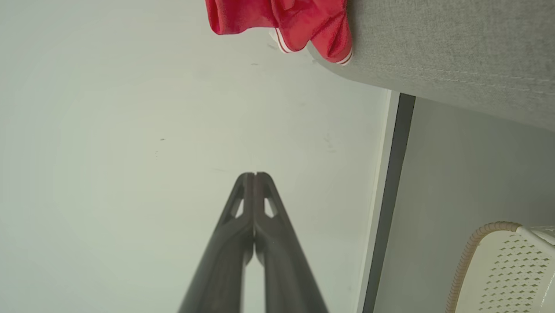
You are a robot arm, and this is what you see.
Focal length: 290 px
the seat seen at (474, 17) z-depth: 15.2 centimeters
pixel (378, 36) z-depth: 24.1 centimeters
pixel (12, 257) z-depth: 65.6 centimeters
pixel (371, 64) z-depth: 28.2 centimeters
